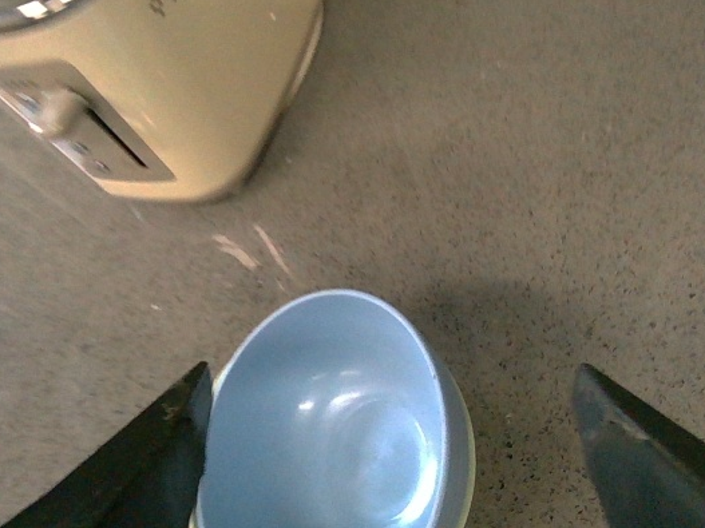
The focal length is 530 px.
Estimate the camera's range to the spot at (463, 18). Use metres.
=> 0.418m
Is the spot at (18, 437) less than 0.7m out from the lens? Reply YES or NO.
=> YES
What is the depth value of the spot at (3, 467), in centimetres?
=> 35.2cm
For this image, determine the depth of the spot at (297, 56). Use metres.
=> 0.442m
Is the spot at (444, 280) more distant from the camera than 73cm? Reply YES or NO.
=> NO
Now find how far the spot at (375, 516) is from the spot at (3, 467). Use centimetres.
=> 26.3cm
